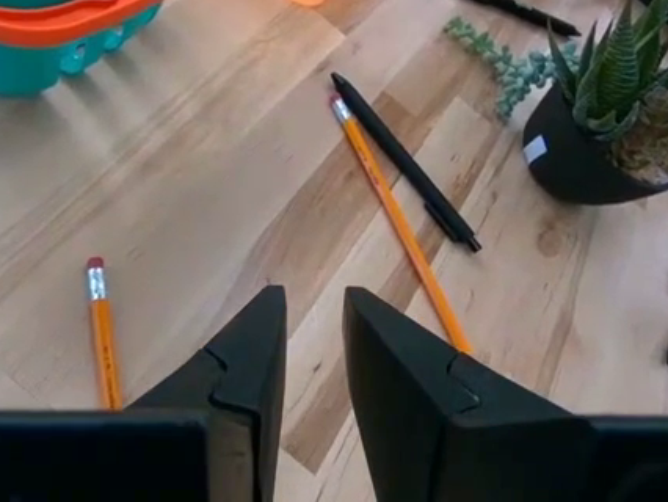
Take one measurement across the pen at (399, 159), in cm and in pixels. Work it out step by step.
Actual span ≈ 14.8 cm
Edges: (331, 76), (475, 252)
Span in pixels = sqrt((475 - 331)^2 + (252 - 76)^2) = 227 px
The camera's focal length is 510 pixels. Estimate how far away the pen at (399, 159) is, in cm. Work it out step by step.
Distance = focal length * actual span / span in pixels = 510 * 14.8 / 227 = 33.3 cm
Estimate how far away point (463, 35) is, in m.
0.419
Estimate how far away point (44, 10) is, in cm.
18.1
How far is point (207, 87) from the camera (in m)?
0.305
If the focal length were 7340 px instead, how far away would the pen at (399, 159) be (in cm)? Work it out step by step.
Distance = focal length * actual span / span in pixels = 7340 * 14.8 / 227 = 478.6 cm
